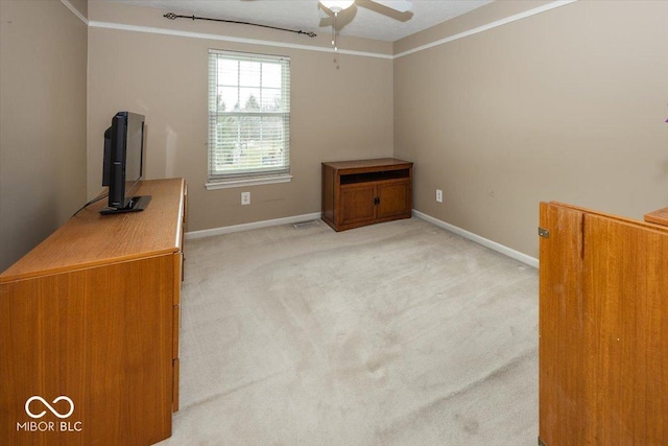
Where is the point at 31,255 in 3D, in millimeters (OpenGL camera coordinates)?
(-1041, -112, -1195)

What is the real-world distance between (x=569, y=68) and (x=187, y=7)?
3166 mm

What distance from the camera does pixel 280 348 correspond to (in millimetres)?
1852

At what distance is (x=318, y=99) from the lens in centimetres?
397

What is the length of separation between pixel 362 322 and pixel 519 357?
0.84m

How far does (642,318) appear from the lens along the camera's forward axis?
0.84 meters

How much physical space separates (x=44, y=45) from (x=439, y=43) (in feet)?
10.8

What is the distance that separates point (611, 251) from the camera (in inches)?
35.2

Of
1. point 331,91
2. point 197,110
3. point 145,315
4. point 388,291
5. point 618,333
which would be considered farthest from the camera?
point 331,91

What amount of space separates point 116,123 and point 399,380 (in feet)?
5.85

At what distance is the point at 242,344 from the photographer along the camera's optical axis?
6.21 feet

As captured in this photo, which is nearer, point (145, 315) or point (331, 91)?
point (145, 315)

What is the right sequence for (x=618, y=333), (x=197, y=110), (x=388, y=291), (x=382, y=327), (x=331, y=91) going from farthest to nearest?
(x=331, y=91), (x=197, y=110), (x=388, y=291), (x=382, y=327), (x=618, y=333)

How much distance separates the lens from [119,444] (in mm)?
1224

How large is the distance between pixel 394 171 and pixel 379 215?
0.55 m

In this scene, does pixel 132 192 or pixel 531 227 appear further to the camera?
pixel 531 227

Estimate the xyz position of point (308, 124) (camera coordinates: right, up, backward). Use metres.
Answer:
(-0.29, 1.12, -3.96)

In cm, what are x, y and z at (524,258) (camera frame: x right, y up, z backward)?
(162, -30, -295)

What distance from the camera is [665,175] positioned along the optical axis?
81.7 inches

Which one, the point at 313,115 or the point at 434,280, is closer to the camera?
the point at 434,280

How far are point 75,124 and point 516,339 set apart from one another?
3.40 meters

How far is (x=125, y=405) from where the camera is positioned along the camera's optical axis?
122cm

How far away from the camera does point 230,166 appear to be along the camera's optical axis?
3.66 m
